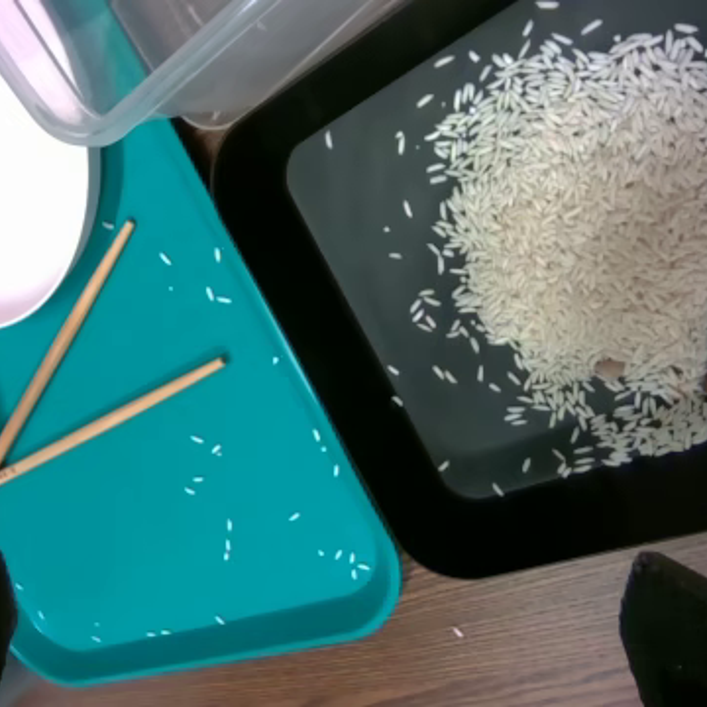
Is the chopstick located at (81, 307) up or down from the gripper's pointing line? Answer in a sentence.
In the gripper's frame, the vertical direction toward the chopstick located at (81, 307) is down.
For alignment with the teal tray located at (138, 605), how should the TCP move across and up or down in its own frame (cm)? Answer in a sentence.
Move the gripper 10.5 cm to the left and 22.1 cm down.
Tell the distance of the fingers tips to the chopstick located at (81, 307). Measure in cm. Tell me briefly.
My estimate: 24.8 cm.
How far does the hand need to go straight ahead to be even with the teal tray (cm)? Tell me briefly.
About 20.6 cm, forward only.
